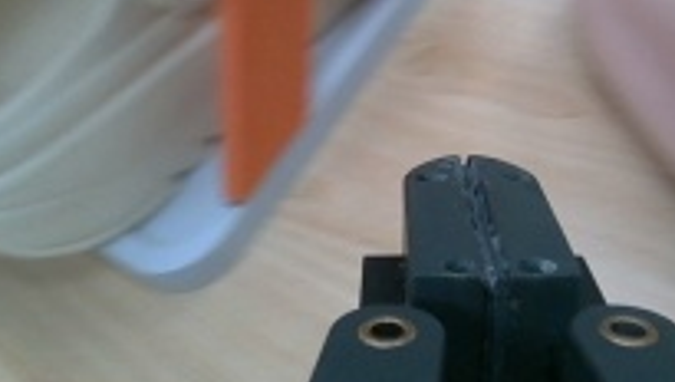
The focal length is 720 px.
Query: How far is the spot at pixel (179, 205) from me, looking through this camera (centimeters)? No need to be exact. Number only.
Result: 23
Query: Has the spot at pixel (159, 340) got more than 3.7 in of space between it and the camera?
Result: Yes.
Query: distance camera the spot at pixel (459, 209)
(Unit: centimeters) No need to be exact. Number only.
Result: 9
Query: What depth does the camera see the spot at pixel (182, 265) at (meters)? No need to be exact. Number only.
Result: 0.22
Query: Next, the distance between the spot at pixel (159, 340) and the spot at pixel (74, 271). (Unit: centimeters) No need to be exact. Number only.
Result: 5
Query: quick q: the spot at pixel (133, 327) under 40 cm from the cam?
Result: Yes.
